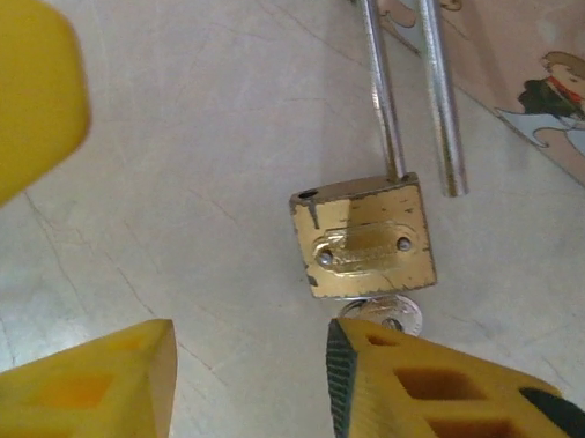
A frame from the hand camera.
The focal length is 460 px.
Input: Q: lateral offset of the brass padlock at (361, 229) from the end effector's fingertips. Measure in millimeters.
Output: 24 millimeters right
Input: by how far is the brass padlock at (361, 229) above or below the gripper axis in the wrist cam image
Measure in millimeters.
Output: 16 millimeters up
Input: Would the brass padlock at (361, 229) remain out ahead of the end effector after it moves 34 millimeters forward?
Output: no
